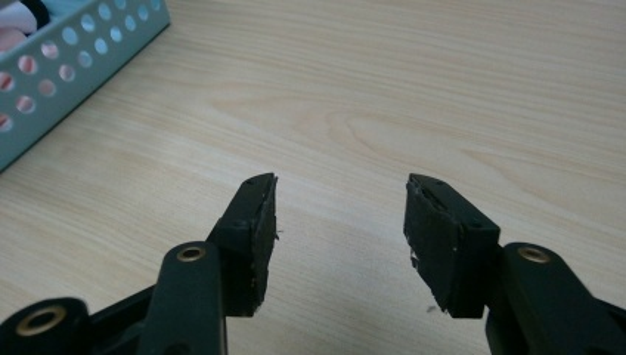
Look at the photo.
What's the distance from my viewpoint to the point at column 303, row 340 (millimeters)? about 128mm
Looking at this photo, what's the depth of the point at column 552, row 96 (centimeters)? about 21.2cm
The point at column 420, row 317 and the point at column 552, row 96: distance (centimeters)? about 17.9cm
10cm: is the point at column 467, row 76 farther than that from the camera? yes
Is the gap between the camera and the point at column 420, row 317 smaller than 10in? yes
